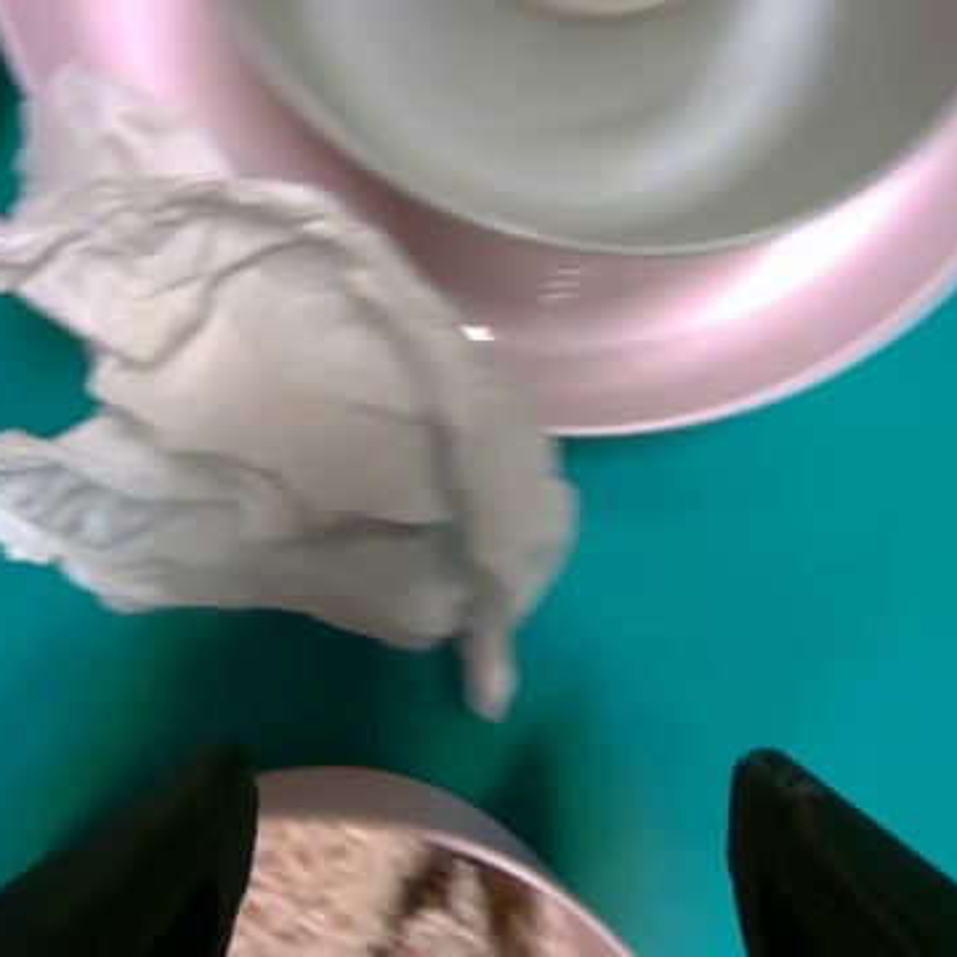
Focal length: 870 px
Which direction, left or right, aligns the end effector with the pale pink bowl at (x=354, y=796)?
Left.

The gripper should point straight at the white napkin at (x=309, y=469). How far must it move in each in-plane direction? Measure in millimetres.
25 mm to the left; 22 mm up.

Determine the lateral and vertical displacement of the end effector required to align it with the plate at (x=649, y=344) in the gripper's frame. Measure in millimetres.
28 mm to the right; 27 mm up.

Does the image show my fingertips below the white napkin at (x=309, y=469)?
Yes.

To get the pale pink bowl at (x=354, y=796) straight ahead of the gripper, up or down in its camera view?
Down.

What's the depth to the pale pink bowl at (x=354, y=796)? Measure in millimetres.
146 mm.

